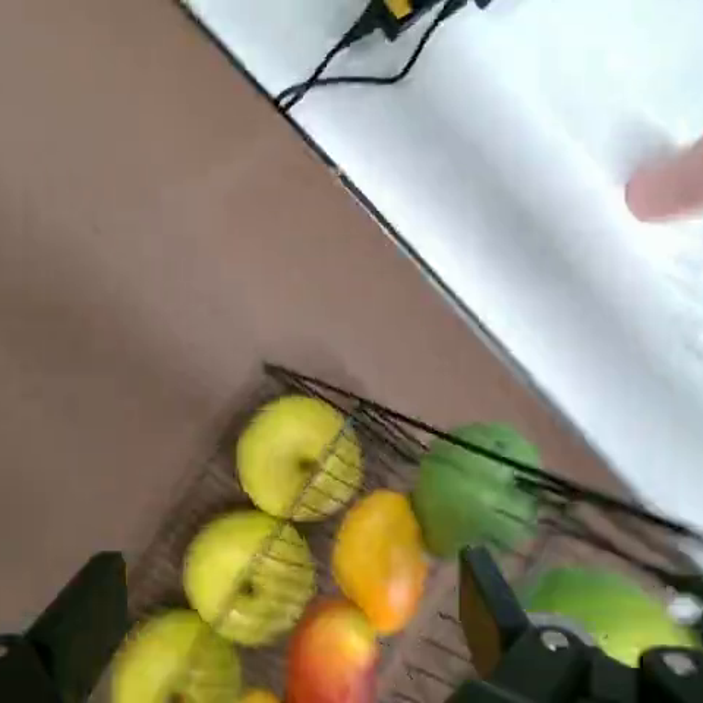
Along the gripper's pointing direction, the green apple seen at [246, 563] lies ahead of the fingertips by 0.301 m.
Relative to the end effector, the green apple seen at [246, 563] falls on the left.
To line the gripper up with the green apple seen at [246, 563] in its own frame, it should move 0.061 m to the left and 0.156 m down.
